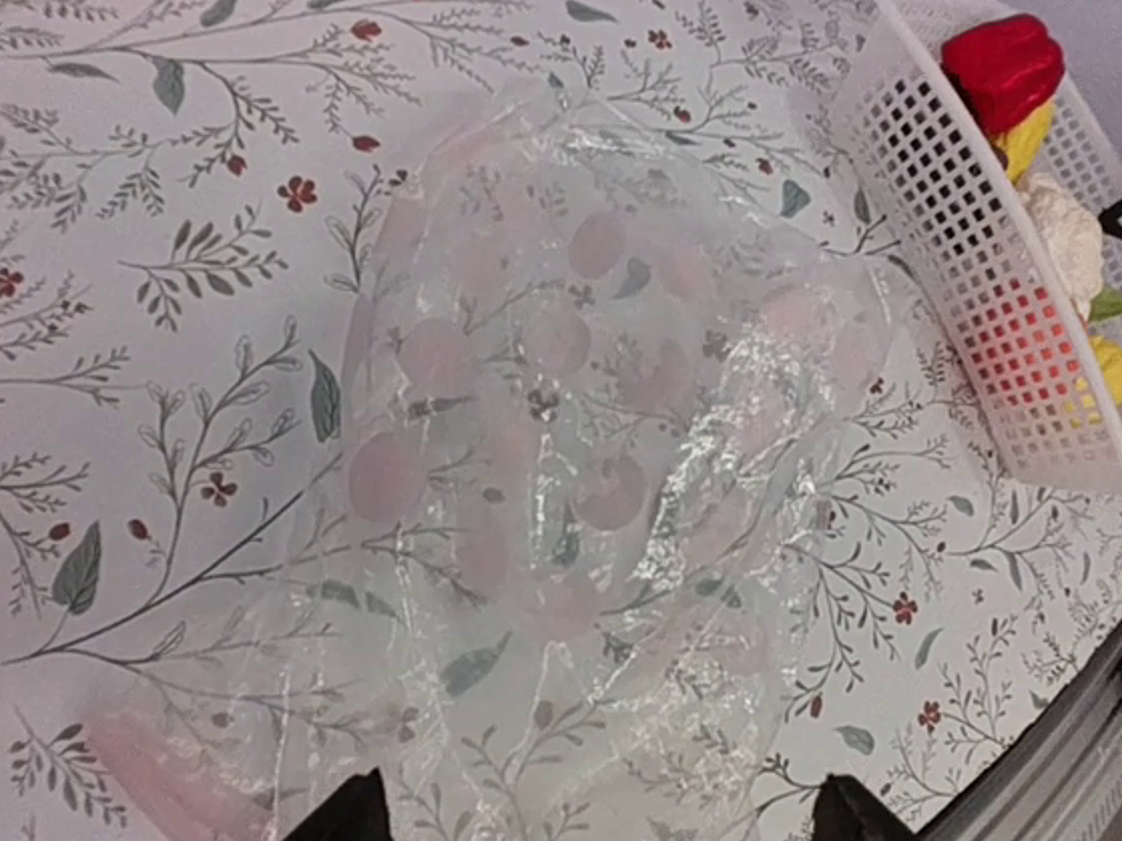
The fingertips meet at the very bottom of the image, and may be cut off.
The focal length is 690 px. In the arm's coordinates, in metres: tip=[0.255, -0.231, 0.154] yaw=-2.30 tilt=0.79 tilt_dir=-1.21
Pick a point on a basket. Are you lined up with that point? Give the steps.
Basket: pixel (930, 169)
Where the gripper would land if lowered vertically: (423, 703)
Gap right in the picture ≈ 0.253 m
Gap up in the picture ≈ 0.276 m
Picture right, in the arm's axes = (cos(yaw), sin(yaw)) = (cos(-2.30), sin(-2.30)) = (-0.666, -0.746)
Picture up, in the arm's axes = (-sin(yaw), cos(yaw)) = (0.746, -0.666)
Move = gap right * picture right + gap up * picture up = 0.253 * (-0.666, -0.746) + 0.276 * (0.746, -0.666) = (0.037, -0.373) m
Goal = tip + move = (0.255, -0.231) + (0.037, -0.373) = (0.292, -0.604) m
Length of the move = sqrt(0.037^2 + (-0.373)^2) = 0.375 m
Lined up (within 0.02 m)? 0.375 >= 0.02, so no
